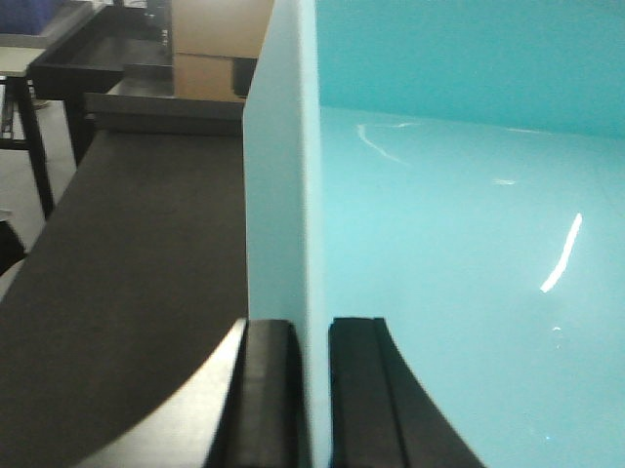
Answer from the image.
**Question:** What depth would a depth sensor at the camera report for the spot at pixel x=100, y=156?
**Answer:** 932 millimeters

**Question:** Please report the distance between the lens and the spot at pixel x=122, y=421.
**Answer:** 497 millimeters

**Question:** What's the extra depth of the spot at pixel x=158, y=175 beyond the spot at pixel x=574, y=73?
**Answer:** 649 millimeters

**Question:** Is the spot at pixel x=196, y=231 at less than 1700 millimeters from the camera? Return a boolean.
**Answer:** True

**Question:** Range to the spot at pixel x=310, y=139?
**Answer:** 112 millimeters

**Question:** How far is the spot at pixel x=427, y=149 located from the spot at pixel x=574, y=73?
**Answer:** 87 millimeters

**Question:** What's the camera depth reading for the spot at pixel x=427, y=149?
**Answer:** 255 millimeters

